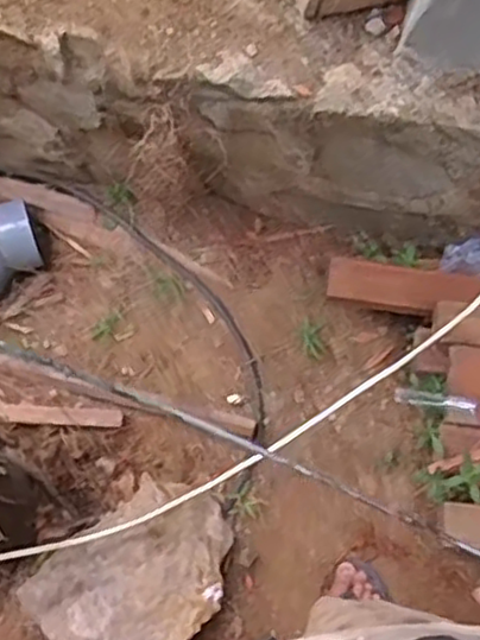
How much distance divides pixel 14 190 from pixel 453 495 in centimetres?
92.9

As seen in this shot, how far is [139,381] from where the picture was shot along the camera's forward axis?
139.1 centimetres

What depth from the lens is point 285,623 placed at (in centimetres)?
135.2

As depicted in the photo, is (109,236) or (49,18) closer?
(49,18)

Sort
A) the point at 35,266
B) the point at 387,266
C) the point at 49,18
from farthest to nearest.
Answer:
the point at 35,266, the point at 387,266, the point at 49,18

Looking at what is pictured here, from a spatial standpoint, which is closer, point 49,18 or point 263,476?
point 49,18

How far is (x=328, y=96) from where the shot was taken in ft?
3.51

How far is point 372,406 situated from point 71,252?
597 mm

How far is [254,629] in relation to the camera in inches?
52.42

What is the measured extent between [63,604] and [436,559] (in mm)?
613

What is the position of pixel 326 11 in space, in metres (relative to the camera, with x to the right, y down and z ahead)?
(0.114, -0.404, 1.069)

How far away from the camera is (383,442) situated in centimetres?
138.8

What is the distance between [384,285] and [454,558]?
48.2 cm

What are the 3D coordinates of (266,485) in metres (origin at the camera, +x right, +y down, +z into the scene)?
(0.046, 0.278, 1.360)

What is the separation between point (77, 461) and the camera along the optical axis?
4.398 feet

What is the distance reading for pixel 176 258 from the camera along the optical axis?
1.43 meters

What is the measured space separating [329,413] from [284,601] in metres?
0.32

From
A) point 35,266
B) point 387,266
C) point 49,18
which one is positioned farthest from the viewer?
point 35,266

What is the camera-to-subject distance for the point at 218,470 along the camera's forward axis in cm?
137.9

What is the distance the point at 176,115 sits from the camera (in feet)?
3.72

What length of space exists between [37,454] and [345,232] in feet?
2.12

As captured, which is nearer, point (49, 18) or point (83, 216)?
point (49, 18)

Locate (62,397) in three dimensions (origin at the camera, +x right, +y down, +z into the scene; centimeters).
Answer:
(-30.0, 13.2, 138.7)
